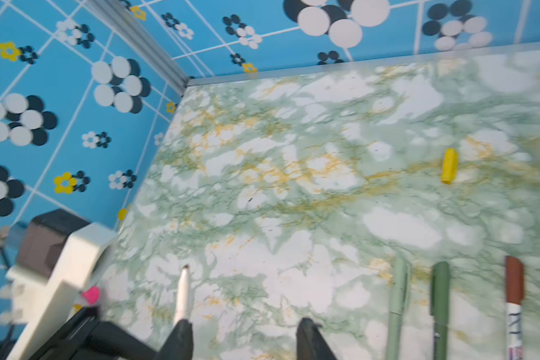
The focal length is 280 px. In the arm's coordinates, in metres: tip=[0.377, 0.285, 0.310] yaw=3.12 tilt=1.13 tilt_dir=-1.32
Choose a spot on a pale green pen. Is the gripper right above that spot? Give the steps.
Pale green pen: pixel (400, 292)
Going straight down, the gripper lands at: (378, 358)
Gap right in the picture ≈ 0.039 m
Gap up in the picture ≈ 0.057 m
Picture right, in the arm's axes = (cos(yaw), sin(yaw)) = (cos(3.12), sin(3.12)) = (-1.000, 0.022)
Picture up, in the arm's axes = (-sin(yaw), cos(yaw)) = (-0.022, -1.000)
Move = gap right * picture right + gap up * picture up = 0.039 * (-1.000, 0.022) + 0.057 * (-0.022, -1.000) = (-0.040, -0.056) m
Goal = tip + move = (0.377, 0.285) + (-0.040, -0.056) = (0.337, 0.229) m
Distance to move = sqrt((-0.040)^2 + (-0.056)^2) = 0.069 m
Lined up (within 0.02 m)? 0.069 >= 0.02, so no
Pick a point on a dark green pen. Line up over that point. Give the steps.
Dark green pen: pixel (439, 281)
Going straight down, the gripper lands at: (378, 358)
Gap right in the picture ≈ 0.079 m
Gap up in the picture ≈ 0.062 m
Picture right, in the arm's axes = (cos(yaw), sin(yaw)) = (cos(3.12), sin(3.12)) = (-1.000, 0.022)
Picture up, in the arm's axes = (-sin(yaw), cos(yaw)) = (-0.022, -1.000)
Move = gap right * picture right + gap up * picture up = 0.079 * (-1.000, 0.022) + 0.062 * (-0.022, -1.000) = (-0.080, -0.060) m
Goal = tip + move = (0.377, 0.285) + (-0.080, -0.060) = (0.297, 0.225) m
Distance to move = sqrt((-0.080)^2 + (-0.060)^2) = 0.100 m
Lined up before the move (within 0.02 m)? 0.100 >= 0.02, so no
